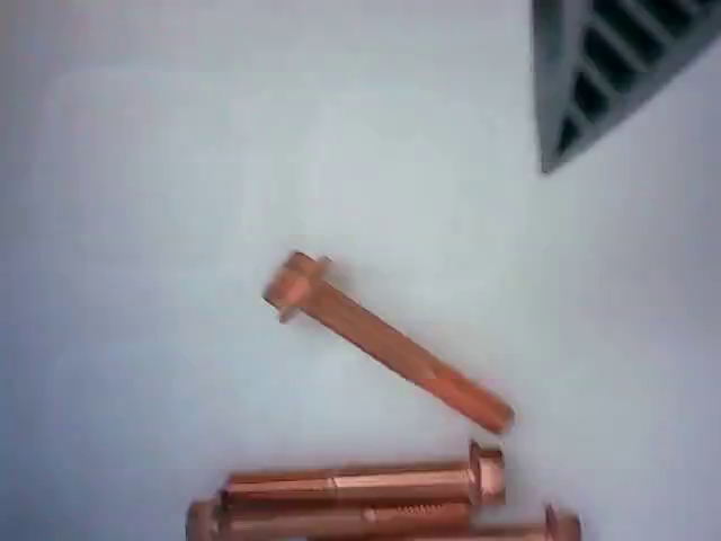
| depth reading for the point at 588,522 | 24.6 cm |
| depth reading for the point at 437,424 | 26.1 cm |
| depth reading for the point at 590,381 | 26.1 cm |
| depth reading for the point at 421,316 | 27.5 cm |
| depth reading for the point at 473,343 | 27.0 cm |
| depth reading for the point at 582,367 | 26.3 cm |
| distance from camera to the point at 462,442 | 25.8 cm |
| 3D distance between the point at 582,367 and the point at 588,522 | 7.3 cm |
